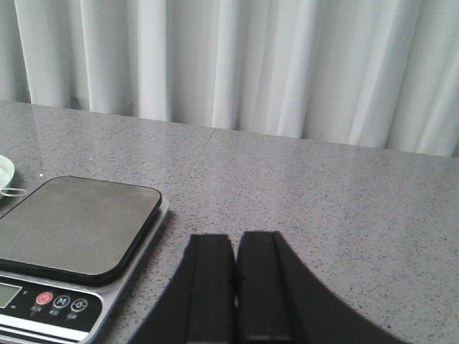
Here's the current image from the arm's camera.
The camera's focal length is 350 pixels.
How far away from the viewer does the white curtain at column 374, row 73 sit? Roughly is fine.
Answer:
63 centimetres.
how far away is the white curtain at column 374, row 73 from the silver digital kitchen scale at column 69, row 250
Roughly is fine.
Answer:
56 centimetres.
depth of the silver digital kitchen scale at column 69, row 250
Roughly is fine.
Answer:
31 centimetres.
